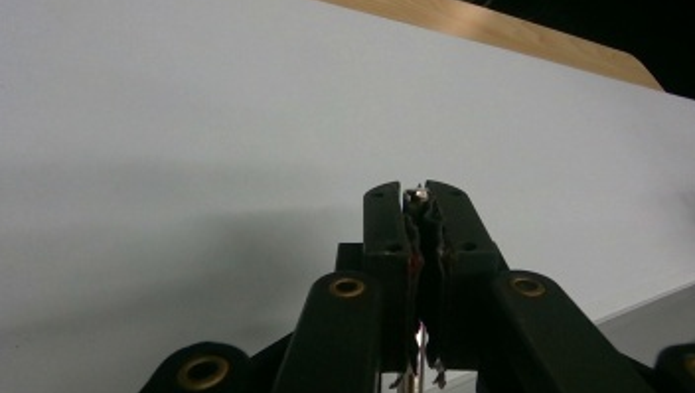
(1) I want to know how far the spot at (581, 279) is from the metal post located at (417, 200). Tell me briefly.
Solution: I'd say 13.3 cm.
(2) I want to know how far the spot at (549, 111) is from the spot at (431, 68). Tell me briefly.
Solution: I'd say 9.6 cm.
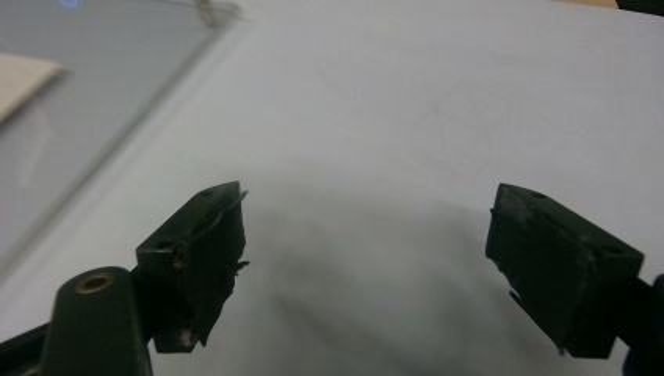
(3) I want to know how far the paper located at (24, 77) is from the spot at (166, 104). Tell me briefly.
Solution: I'd say 8.8 cm.
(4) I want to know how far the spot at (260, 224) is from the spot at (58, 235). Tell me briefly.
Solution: I'd say 7.7 cm.
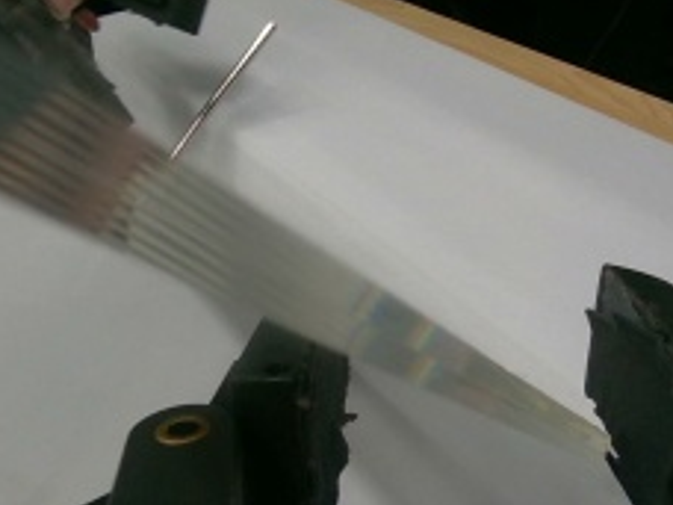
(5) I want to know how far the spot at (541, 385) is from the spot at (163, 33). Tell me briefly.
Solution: I'd say 44.0 cm.
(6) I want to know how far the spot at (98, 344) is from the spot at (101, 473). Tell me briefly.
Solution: I'd say 6.4 cm.
